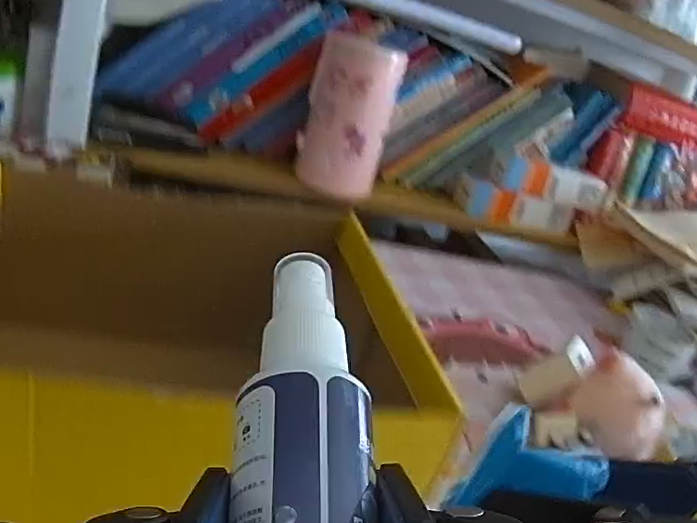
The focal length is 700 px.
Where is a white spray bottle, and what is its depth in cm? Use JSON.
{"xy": [303, 509], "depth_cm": 12.1}
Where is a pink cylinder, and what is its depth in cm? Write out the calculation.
Pixel: (354, 85)
Edges: (326, 193), (368, 39)
Size in pixels = sqrt((368 - 326)^2 + (193 - 39)^2) = 160 px
True size ≈ 16.7 cm
Distance = focal length * true size / size in pixels = 700 * 16.7 / 160 = 73.1 cm
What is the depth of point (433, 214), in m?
0.772
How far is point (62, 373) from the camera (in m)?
0.421
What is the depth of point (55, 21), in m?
0.661
